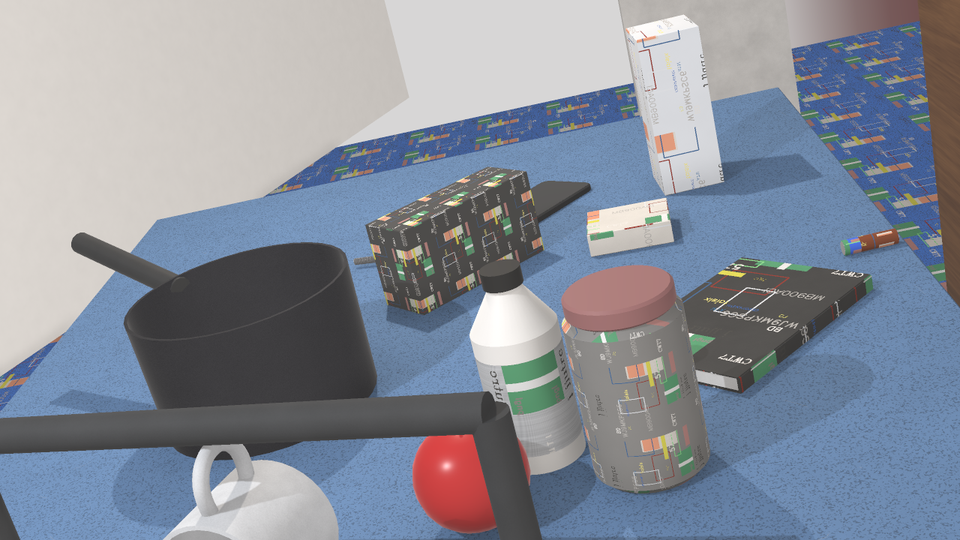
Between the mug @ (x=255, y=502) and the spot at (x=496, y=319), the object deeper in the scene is the spot at (x=496, y=319).
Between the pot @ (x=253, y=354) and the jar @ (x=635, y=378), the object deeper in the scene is the pot.
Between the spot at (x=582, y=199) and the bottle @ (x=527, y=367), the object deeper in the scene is the spot at (x=582, y=199).
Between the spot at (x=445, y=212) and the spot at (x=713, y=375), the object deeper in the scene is the spot at (x=445, y=212).
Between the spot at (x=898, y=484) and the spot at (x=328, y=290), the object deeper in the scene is the spot at (x=328, y=290).
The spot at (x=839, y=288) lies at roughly 1051 millimeters from the camera.
